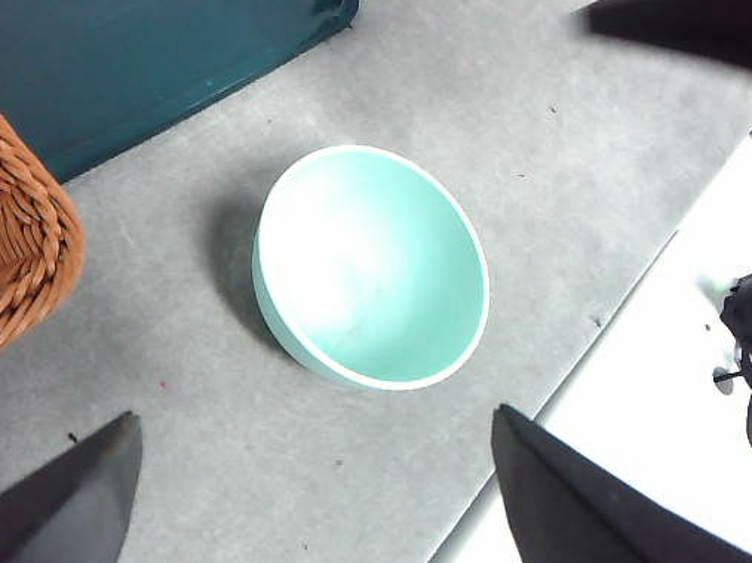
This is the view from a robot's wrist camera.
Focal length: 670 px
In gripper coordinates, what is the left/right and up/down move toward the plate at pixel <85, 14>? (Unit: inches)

Move 4.8 inches left and 2.8 inches up.

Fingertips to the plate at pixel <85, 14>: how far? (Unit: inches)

12.0 inches in a straight line.

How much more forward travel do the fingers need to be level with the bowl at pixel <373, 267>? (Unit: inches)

About 9.7 inches along the axis.

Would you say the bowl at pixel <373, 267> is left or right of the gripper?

That's right.

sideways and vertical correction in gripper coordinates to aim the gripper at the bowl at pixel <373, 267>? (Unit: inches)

Move the gripper 1.1 inches right and 2.4 inches down.

